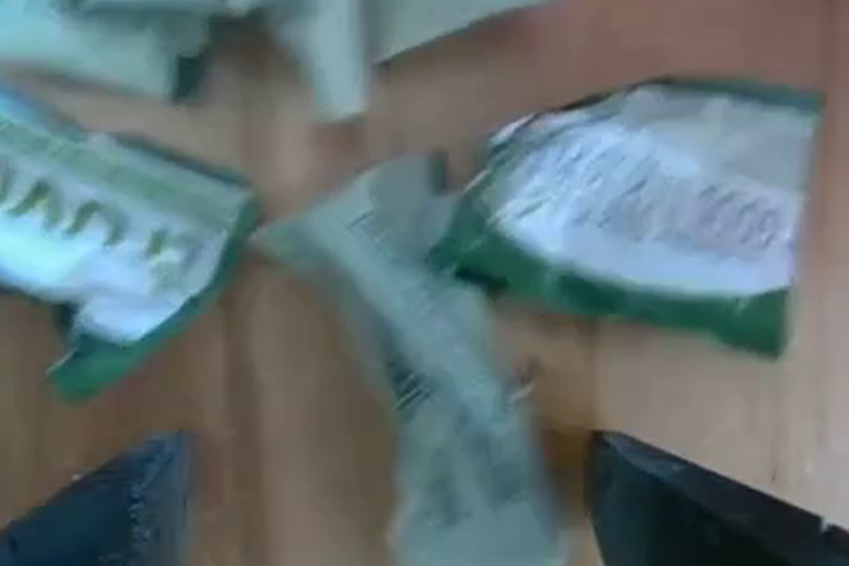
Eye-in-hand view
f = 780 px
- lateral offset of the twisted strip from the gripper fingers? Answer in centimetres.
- 0.5 cm right
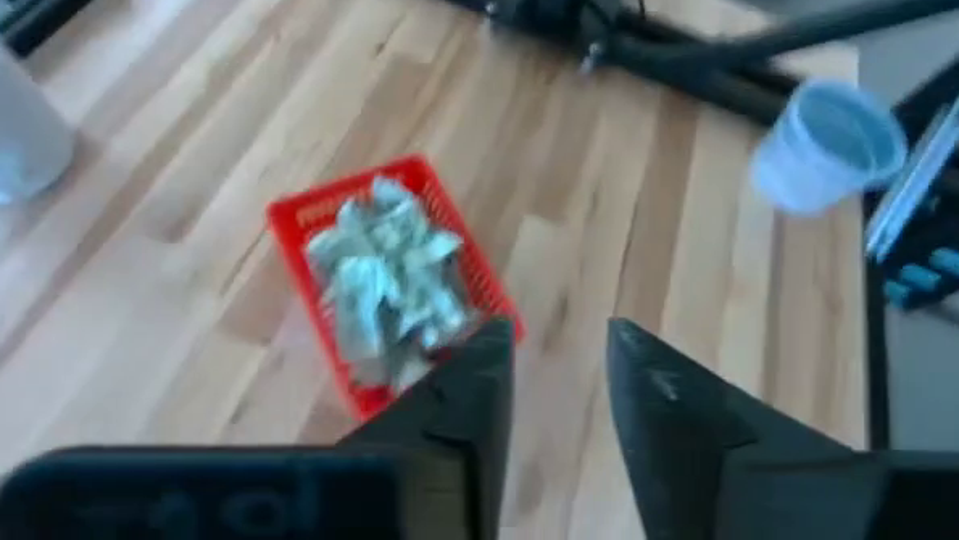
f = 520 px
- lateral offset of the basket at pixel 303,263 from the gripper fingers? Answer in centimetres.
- 14.7 cm left
